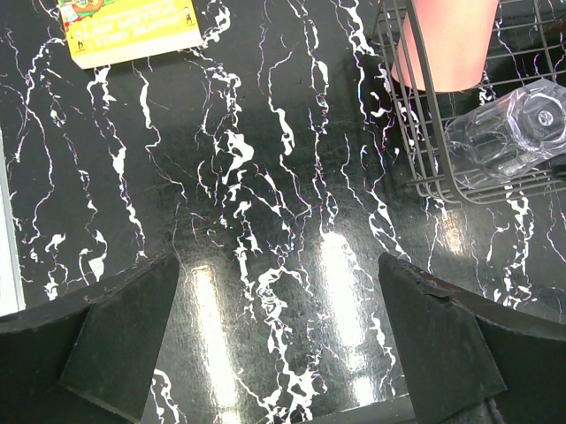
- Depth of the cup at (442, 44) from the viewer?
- 30.3cm
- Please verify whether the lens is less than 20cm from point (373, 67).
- no
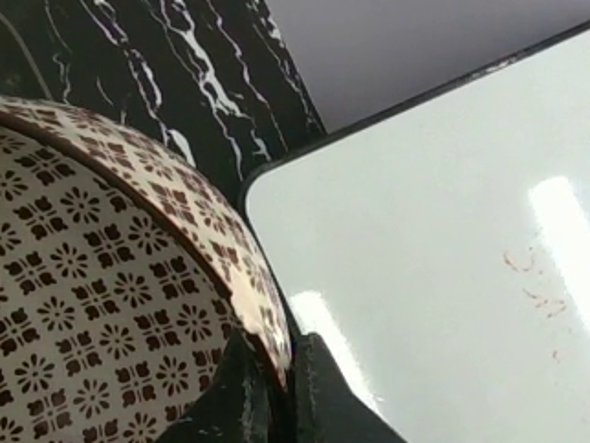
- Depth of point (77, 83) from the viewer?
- 38.0cm
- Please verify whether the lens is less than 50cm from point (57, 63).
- yes
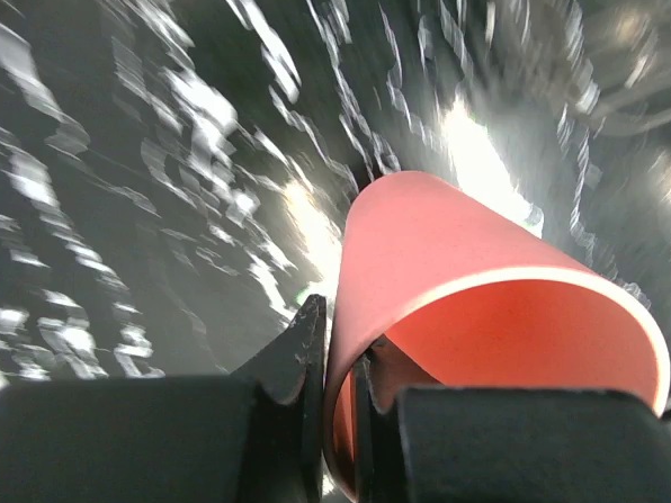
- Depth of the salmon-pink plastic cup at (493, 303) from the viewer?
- 17.2cm
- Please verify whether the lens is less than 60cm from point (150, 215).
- yes
